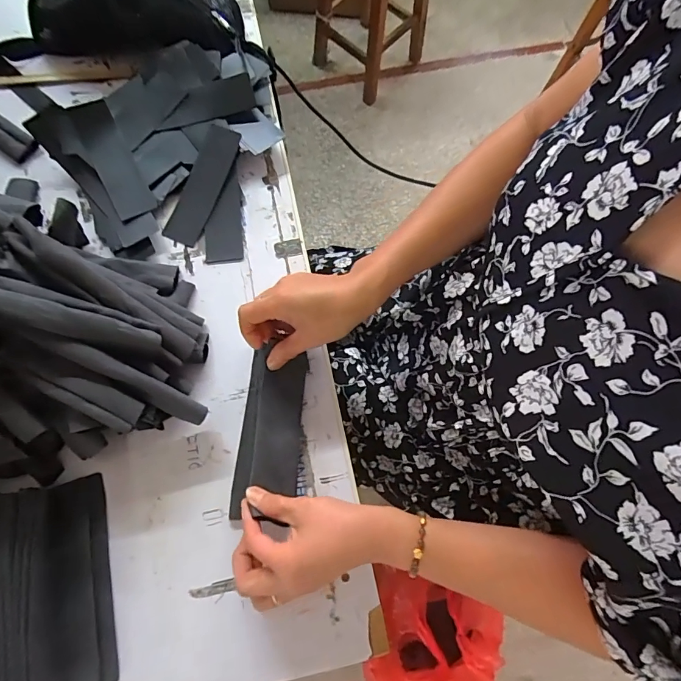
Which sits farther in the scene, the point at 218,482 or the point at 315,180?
the point at 315,180

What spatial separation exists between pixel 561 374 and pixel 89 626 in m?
0.47

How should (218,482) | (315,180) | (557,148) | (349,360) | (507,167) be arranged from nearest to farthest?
1. (557,148)
2. (507,167)
3. (218,482)
4. (349,360)
5. (315,180)

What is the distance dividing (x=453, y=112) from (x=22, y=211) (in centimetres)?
147.4

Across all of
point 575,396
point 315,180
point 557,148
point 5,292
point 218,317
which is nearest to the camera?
point 575,396

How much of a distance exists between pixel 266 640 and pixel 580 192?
0.45 meters

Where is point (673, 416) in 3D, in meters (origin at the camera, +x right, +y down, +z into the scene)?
(0.150, 0.034, 0.189)

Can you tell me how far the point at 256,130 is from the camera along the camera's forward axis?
524mm

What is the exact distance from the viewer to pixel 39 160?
20.65 inches

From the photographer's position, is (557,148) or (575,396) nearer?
(575,396)

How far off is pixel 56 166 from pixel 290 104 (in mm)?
1142

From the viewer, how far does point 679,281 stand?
18.6 cm

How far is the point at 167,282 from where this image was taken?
472 mm

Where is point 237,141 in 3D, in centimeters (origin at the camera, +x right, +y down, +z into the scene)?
(-12.7, -24.6, 51.8)

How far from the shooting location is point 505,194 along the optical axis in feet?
0.96

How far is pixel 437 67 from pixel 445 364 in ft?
5.33

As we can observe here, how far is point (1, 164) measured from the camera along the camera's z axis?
1.741 ft

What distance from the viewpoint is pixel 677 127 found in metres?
0.19

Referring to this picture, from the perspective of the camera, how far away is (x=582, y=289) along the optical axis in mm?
232

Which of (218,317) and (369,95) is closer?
(218,317)

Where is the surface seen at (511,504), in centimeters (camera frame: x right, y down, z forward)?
(16.9, 16.1, 41.3)

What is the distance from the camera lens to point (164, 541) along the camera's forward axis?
16.45 inches

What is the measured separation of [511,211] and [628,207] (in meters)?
0.08
